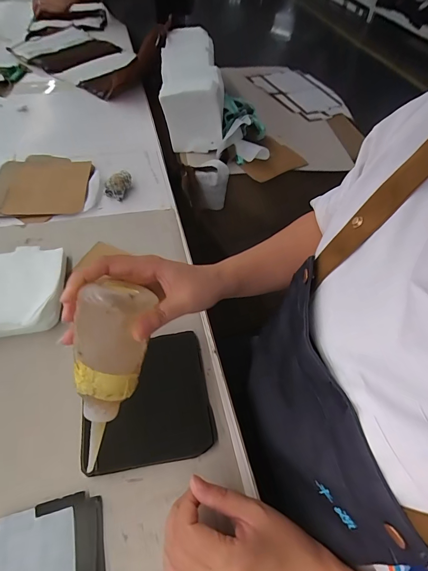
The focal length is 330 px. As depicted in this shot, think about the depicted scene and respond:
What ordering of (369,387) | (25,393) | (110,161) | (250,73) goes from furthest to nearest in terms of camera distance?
1. (250,73)
2. (110,161)
3. (25,393)
4. (369,387)

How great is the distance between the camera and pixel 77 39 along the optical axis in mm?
1050

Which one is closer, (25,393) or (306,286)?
(306,286)

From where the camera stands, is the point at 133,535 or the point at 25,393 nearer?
the point at 133,535

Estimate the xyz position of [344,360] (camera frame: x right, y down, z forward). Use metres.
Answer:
(0.098, 0.057, 0.252)

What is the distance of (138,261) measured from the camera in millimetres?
297

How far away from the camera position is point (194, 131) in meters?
0.686

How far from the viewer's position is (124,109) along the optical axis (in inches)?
30.99

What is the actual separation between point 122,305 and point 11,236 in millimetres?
353

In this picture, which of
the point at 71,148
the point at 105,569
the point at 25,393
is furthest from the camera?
the point at 71,148

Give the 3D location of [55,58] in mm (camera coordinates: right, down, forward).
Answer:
(-477, -681, 1006)

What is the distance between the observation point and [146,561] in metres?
0.292

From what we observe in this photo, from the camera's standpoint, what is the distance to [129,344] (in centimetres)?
26.9

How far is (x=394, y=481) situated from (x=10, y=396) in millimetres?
379

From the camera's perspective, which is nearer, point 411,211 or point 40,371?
point 411,211

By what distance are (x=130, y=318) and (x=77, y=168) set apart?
1.521 feet

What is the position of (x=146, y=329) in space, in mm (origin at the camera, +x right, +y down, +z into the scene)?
(-55, 36, 273)

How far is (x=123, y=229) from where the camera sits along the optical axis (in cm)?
53.0

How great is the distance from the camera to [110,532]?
0.304m

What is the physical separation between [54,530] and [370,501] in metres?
0.267

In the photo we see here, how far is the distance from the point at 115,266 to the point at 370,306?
0.206 metres

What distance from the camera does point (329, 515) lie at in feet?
0.882

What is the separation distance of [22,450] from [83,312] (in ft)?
0.623
